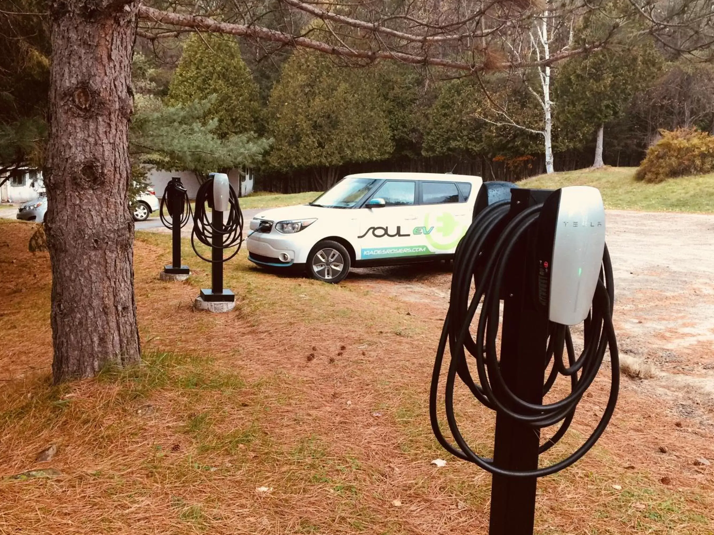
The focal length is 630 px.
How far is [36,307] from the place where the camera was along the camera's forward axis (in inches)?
272

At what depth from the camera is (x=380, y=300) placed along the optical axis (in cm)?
784

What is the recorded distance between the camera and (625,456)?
3.39m

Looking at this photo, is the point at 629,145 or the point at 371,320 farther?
the point at 629,145

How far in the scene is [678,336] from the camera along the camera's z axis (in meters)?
6.25

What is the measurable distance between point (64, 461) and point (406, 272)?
7953 millimetres

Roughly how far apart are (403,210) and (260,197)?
2127cm

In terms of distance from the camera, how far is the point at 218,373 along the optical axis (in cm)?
425

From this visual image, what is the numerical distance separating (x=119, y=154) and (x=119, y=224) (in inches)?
16.9

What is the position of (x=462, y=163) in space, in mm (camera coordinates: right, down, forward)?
(6139, -6048, 36508)

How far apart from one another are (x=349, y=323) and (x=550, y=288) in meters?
4.30

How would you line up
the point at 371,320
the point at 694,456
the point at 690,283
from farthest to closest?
the point at 690,283 > the point at 371,320 > the point at 694,456

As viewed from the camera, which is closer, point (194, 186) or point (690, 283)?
point (690, 283)

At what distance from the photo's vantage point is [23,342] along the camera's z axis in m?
5.47

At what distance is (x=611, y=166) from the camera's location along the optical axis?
3008 cm

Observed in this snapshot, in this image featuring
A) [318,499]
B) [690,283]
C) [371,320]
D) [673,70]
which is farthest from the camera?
[673,70]

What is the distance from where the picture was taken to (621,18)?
585cm

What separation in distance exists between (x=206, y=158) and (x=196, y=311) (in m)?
4.22

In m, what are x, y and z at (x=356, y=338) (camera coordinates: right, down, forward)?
(0.00, 0.61, 5.46)

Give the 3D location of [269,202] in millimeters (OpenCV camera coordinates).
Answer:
(-3597, -2668, 26077)

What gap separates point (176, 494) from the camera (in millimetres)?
2823

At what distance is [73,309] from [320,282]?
495 centimetres

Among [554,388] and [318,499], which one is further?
[554,388]
